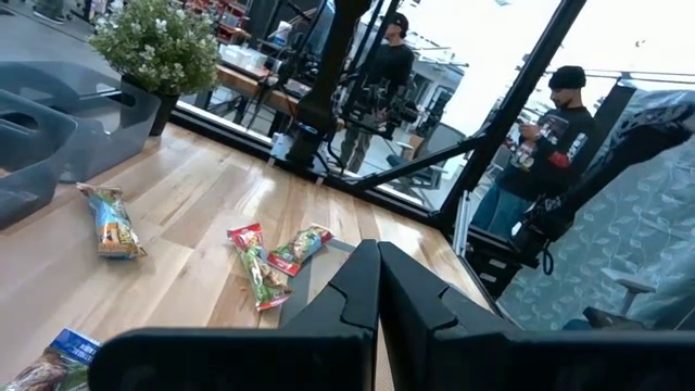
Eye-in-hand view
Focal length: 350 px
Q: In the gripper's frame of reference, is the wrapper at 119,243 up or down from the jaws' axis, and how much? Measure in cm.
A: 9.2 centimeters down
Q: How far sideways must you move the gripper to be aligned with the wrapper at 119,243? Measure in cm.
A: 22.2 centimeters left
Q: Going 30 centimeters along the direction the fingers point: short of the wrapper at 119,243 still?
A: no
